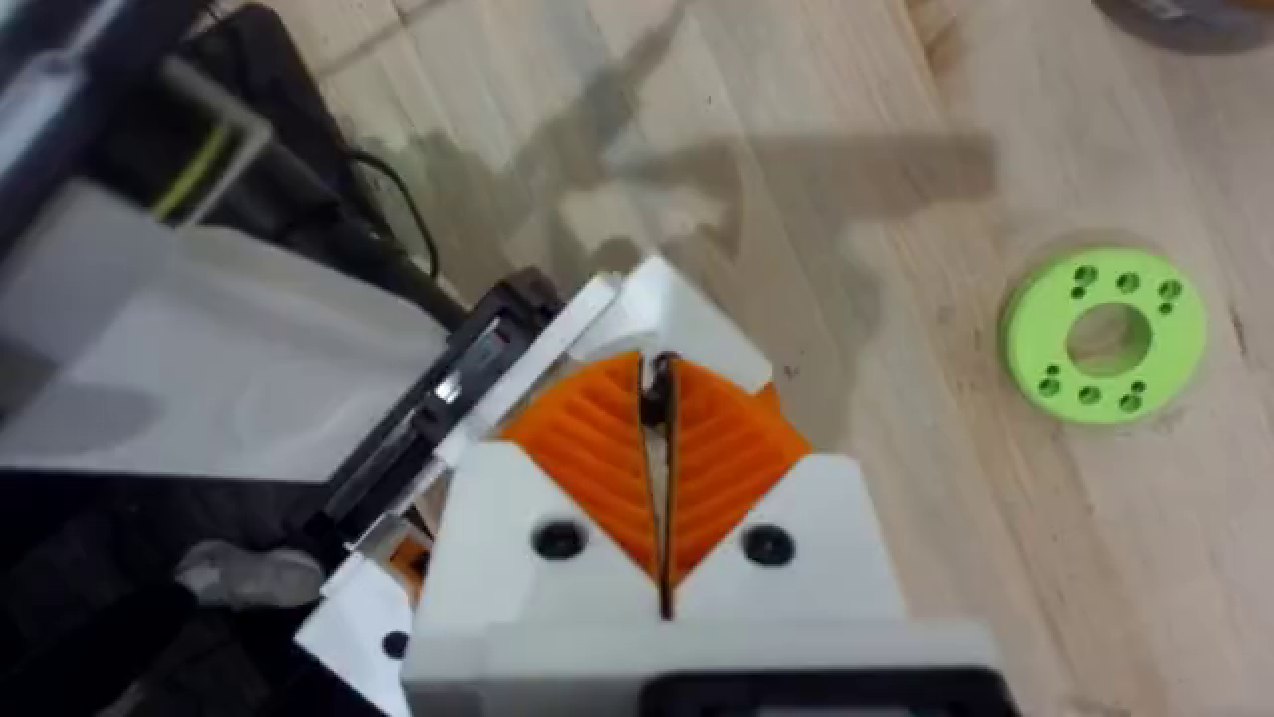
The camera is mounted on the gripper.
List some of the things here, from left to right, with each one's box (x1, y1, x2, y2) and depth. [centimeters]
- gray shoe: [175, 540, 324, 609], 145.8 cm
- green plastic ring: [1001, 247, 1206, 424], 34.8 cm

